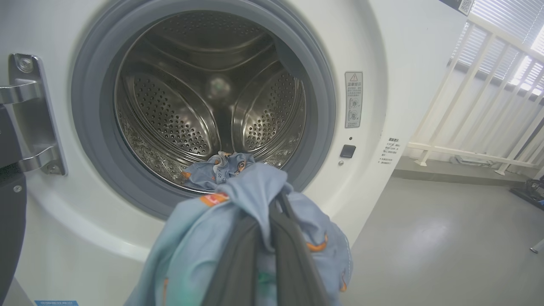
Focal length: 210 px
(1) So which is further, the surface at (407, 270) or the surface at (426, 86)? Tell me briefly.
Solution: That's the surface at (407, 270).
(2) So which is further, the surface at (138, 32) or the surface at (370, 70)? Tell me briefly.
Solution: That's the surface at (370, 70).
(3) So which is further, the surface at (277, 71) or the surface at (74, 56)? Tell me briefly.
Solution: That's the surface at (277, 71).
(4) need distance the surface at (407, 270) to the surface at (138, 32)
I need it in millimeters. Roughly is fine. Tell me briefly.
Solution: Close to 914 mm.
